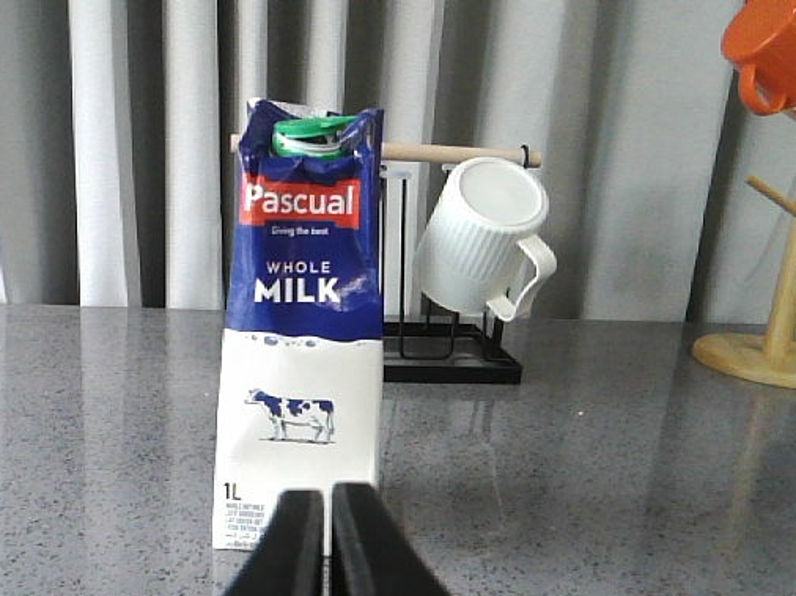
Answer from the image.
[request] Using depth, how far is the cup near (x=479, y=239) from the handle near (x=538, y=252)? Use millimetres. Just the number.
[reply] 42
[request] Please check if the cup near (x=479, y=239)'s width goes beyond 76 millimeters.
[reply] yes
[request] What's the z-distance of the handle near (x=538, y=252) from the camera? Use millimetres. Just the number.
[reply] 541
